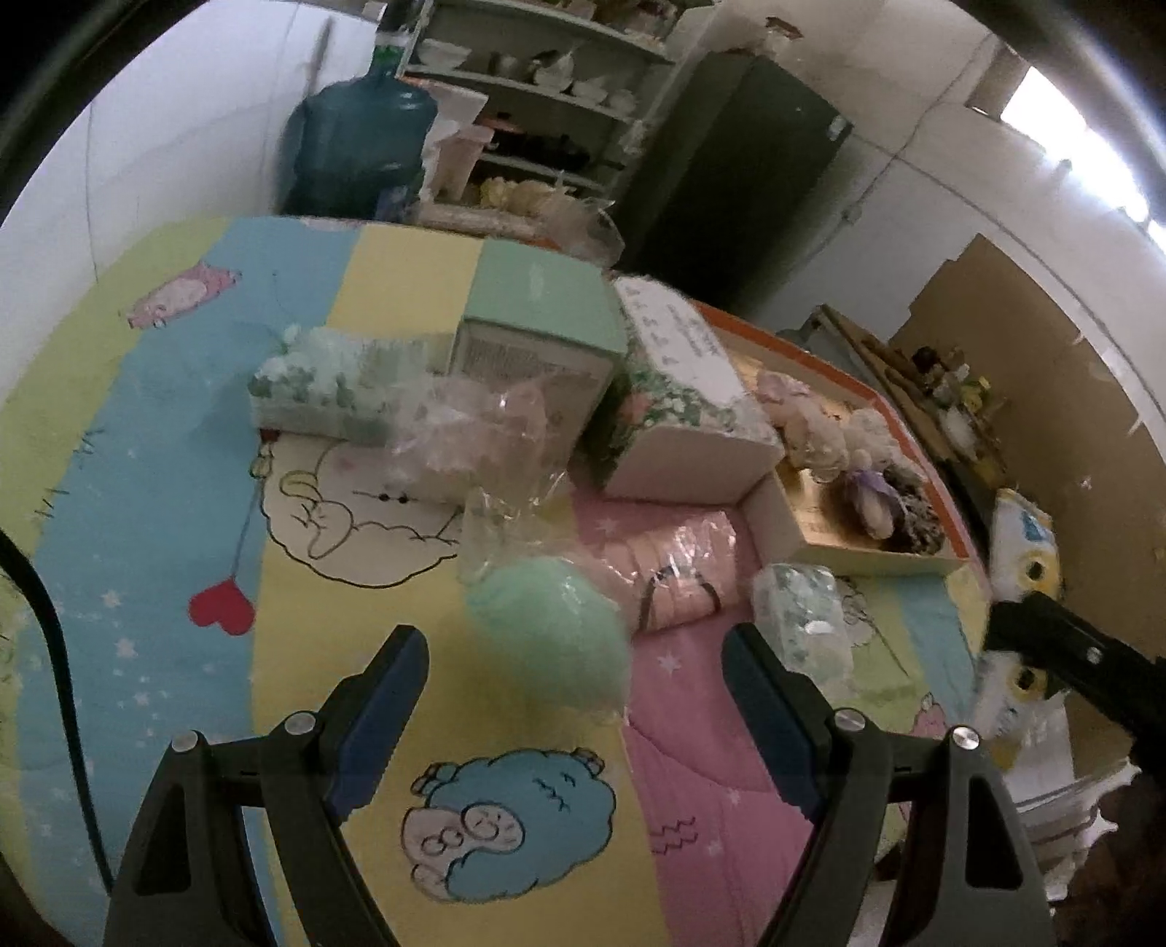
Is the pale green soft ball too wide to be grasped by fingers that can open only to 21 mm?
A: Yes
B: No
A
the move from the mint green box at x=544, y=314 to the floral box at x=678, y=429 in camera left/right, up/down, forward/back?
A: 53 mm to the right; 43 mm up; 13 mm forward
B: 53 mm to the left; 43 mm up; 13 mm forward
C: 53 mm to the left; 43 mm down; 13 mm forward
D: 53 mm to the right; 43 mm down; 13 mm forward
D
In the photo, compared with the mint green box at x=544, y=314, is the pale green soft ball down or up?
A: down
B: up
A
